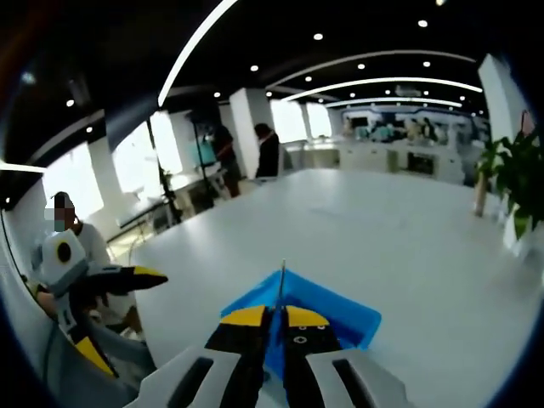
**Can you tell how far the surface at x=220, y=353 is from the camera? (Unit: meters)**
0.050 m

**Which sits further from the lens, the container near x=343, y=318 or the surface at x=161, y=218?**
the surface at x=161, y=218

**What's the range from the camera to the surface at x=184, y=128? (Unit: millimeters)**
3525 mm

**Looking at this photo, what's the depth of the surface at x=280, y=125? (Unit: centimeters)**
462.8 cm

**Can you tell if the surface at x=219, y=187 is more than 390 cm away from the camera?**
no

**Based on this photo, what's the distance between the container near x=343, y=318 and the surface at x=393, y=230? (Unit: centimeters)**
29.2 cm

